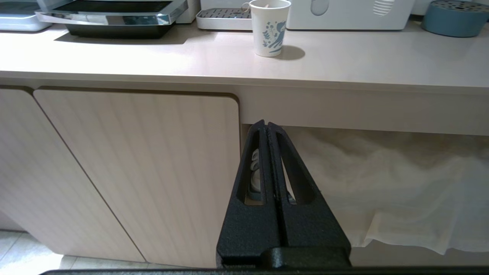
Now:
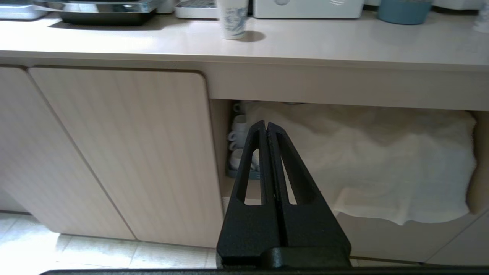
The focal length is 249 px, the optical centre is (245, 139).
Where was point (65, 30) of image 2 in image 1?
[73, 44]
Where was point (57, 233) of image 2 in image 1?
[60, 255]
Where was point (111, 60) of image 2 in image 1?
[129, 82]
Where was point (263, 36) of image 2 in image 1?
[302, 52]
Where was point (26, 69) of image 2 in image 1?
[31, 91]
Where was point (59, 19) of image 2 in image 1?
[66, 30]
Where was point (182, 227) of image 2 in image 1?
[197, 251]
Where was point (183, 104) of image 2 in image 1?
[210, 129]
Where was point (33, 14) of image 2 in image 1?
[36, 26]
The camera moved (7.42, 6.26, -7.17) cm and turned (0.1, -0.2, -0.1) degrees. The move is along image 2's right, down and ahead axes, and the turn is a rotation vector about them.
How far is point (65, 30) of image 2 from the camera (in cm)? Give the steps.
Match in image 1: (73, 44)
Lens distortion: small
With the camera's turn undone = (73, 44) rotated by (-0.1, 0.2, 0.1) degrees = (75, 44)
Disparity in y = 44 − 30 = 14 px
Pixels from centre = 44 − 139 = -95 px
Depth = (focal length × move down − pixels from centre × move ahead) ÷ disparity = (249 × 6.26 − (-95) × (-7.17)) ÷ 14 = (1558.74 − 681.15) ÷ 14 = 877.59 ÷ 14 = 62.7 cm
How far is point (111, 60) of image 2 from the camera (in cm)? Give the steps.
Match in image 1: (129, 82)
Lens distortion: small
With the camera's turn undone = (129, 82) rotated by (-0.1, 0.2, 0.1) degrees = (130, 82)
Disparity in y = 82 − 60 = 22 px
Pixels from centre = 82 − 139 = -57 px
Depth = (focal length × move down − pixels from centre × move ahead) ÷ disparity = (249 × 6.26 − (-57) × (-7.17)) ÷ 22 = (1558.74 − 408.69) ÷ 22 = 1150.05 ÷ 22 = 52.3 cm
